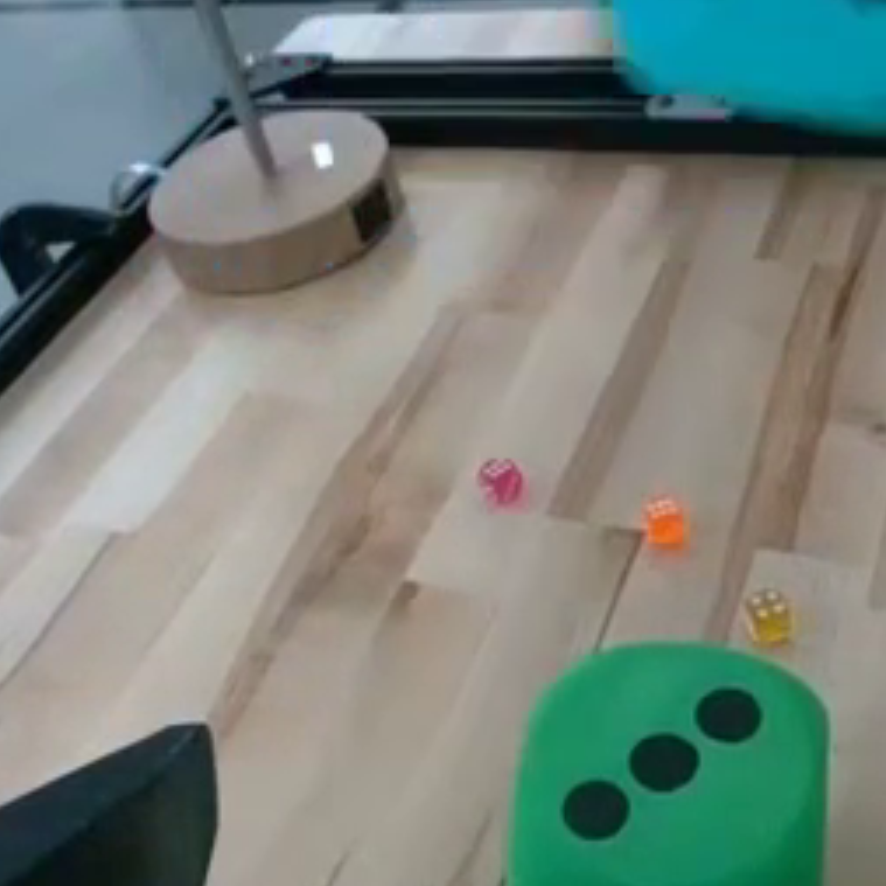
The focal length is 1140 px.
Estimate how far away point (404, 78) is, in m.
0.721
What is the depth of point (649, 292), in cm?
55.2
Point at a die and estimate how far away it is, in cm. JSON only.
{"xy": [674, 835], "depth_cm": 27.3}
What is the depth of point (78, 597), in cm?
48.2
